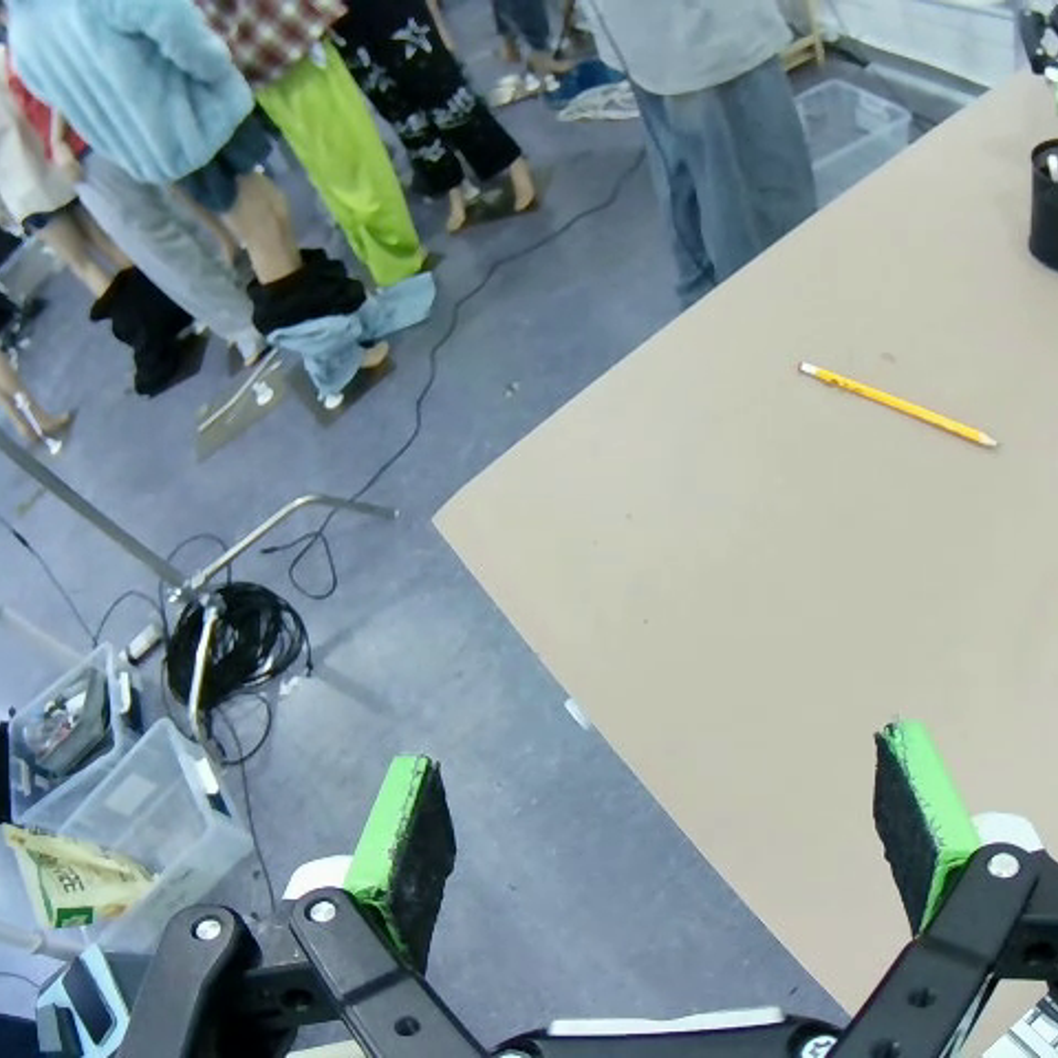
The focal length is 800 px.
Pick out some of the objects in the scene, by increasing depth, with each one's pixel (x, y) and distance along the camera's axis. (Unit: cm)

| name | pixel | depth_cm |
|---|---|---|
| clothed mannequin | [146, 84] | 126.2 |
| clear plastic bin | [162, 807] | 165.3 |
| clear plastic bin | [36, 801] | 170.4 |
| clothed mannequin | [303, 84] | 184.4 |
| coiled black cable | [258, 633] | 187.0 |
| clothed mannequin | [397, 51] | 201.5 |
| clear plastic bin | [851, 131] | 223.6 |

